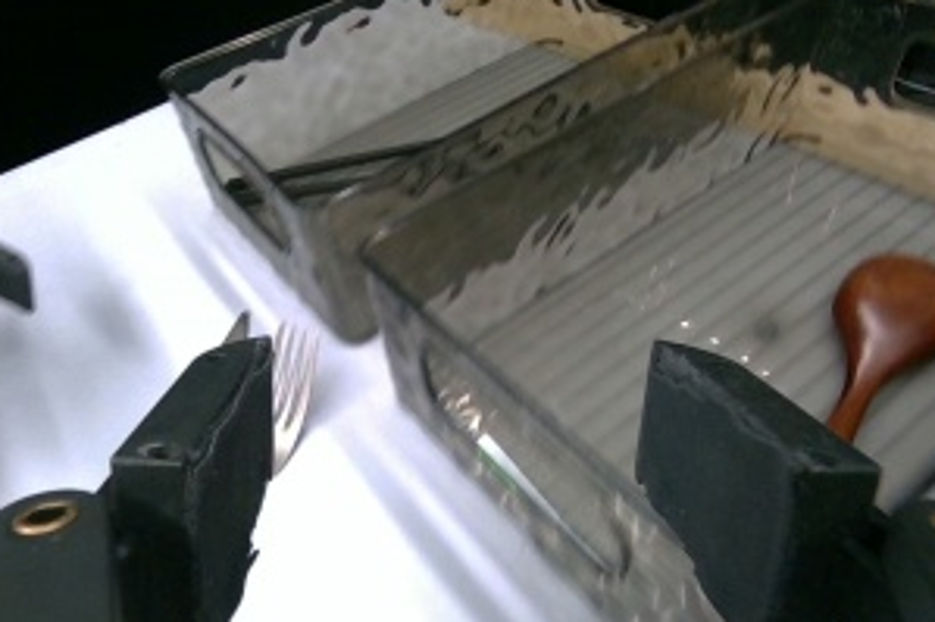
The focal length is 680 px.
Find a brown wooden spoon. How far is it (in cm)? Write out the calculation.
Pixel: (892, 326)
Edges: (836, 293), (908, 367)
Size in pixels = √((908 − 836)² + (367 − 293)²) = 103 px
Actual size ≈ 3.5 cm
Depth = focal length × actual size / size in pixels = 680 × 3.5 / 103 = 23.1 cm
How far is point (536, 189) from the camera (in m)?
0.26
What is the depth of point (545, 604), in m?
0.21
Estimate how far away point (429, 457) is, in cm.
25.0
